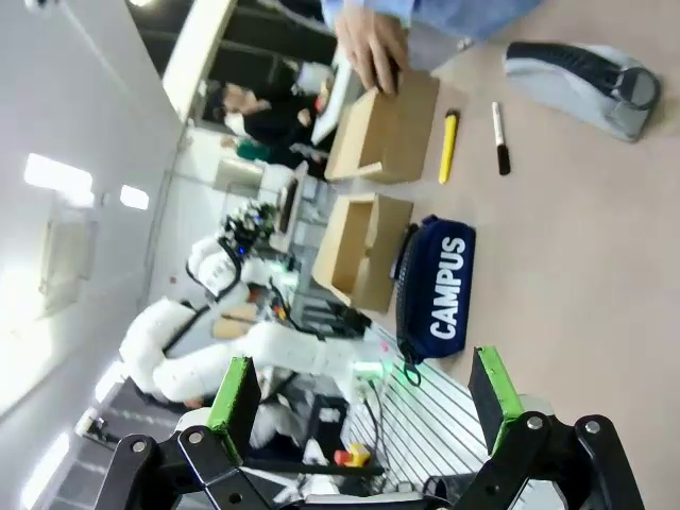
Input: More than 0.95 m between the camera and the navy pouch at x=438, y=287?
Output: no
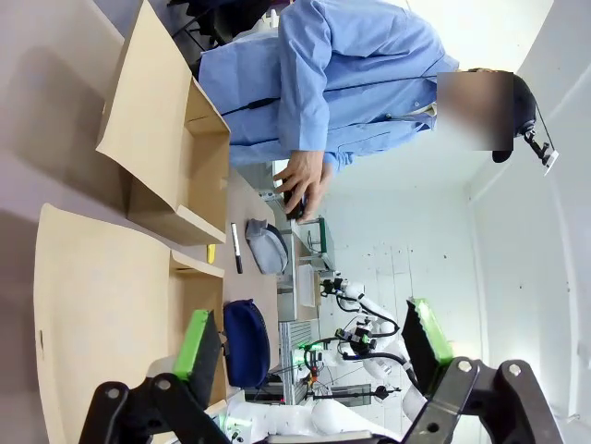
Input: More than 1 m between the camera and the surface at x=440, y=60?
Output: no
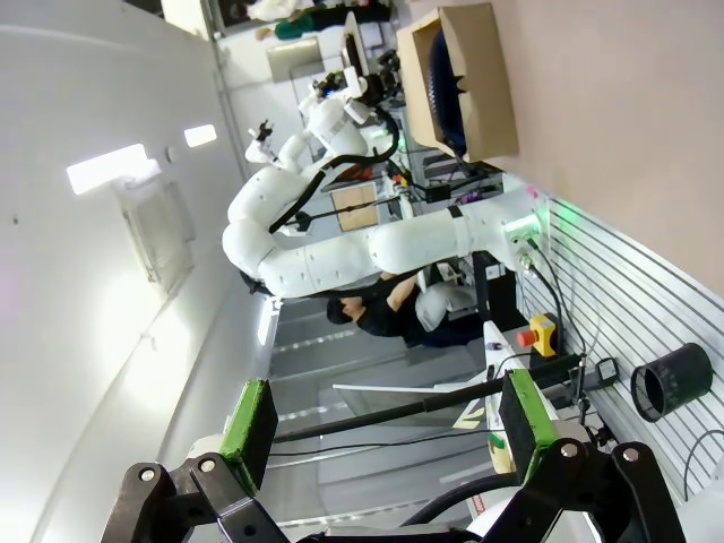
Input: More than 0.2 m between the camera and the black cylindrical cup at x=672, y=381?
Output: yes
